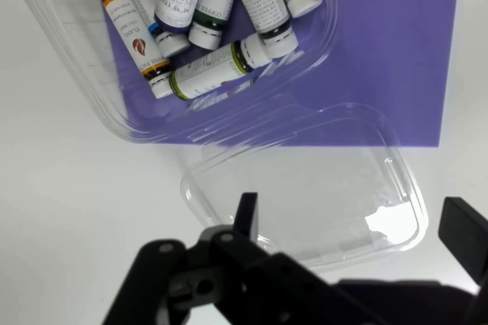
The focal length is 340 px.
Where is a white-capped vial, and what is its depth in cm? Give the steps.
Location: (278, 29)
Edges: (256, 31), (289, 15)
Apparent size = √((289 − 256)² + (31 − 15)²) = 37 px
Physical size ≈ 2.3 cm
Depth = focal length × physical size ÷ apparent size = 340 × 2.3 ÷ 37 = 21.1 cm
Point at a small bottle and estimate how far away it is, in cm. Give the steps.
Location: (214, 15)
Edges: (193, 17), (225, 26)
Apparent size = √((225 − 193)² + (26 − 17)²) = 33 px
Physical size ≈ 2.2 cm
Depth = focal length × physical size ÷ apparent size = 340 × 2.2 ÷ 33 = 22.7 cm
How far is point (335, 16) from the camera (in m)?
0.233
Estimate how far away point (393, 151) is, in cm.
26.0
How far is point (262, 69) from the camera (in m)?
0.249
